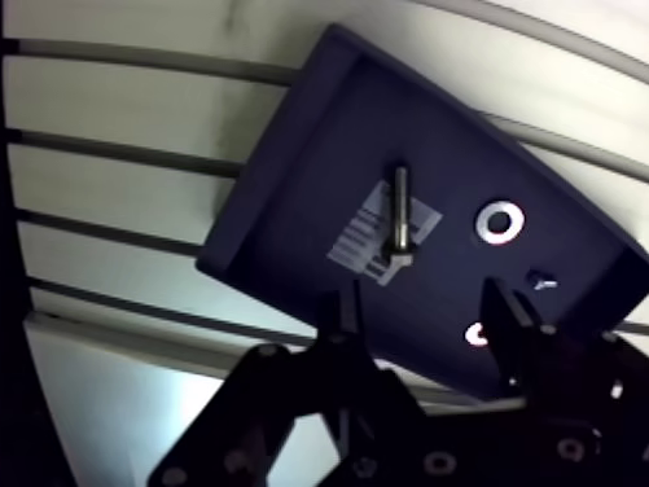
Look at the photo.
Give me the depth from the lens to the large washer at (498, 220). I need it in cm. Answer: 23.4 cm
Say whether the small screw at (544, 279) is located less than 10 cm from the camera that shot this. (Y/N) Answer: N
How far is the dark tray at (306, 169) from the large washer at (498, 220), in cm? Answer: 9.7 cm
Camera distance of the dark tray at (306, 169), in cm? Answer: 22.7 cm
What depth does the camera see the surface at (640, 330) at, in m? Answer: 0.283 m
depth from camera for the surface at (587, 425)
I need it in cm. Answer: 8.6 cm
